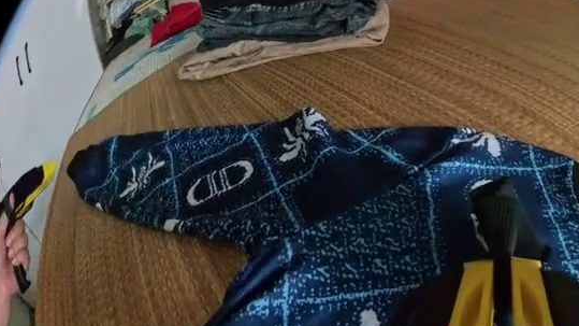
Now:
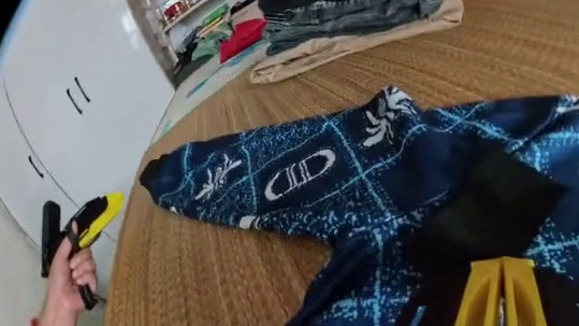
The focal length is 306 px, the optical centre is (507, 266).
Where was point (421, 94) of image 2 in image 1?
[336, 113]
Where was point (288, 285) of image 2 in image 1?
[208, 287]
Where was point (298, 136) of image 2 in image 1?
[219, 143]
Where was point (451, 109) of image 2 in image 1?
[361, 132]
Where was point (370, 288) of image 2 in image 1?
[279, 290]
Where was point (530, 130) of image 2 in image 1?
[425, 158]
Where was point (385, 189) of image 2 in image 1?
[296, 204]
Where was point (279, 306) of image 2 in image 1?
[201, 306]
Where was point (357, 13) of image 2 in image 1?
[288, 20]
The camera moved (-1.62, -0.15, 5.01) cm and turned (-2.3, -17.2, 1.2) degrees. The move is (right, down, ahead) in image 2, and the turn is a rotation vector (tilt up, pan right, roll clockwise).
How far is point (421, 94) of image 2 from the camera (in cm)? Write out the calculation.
Same point in image 1: (336, 113)
Lens distortion: too large to triangulate
Depth by eye: about 33.4 cm
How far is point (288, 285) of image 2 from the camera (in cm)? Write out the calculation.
Same point in image 1: (208, 287)
Lens distortion: too large to triangulate
Depth by eye: about 21.7 cm
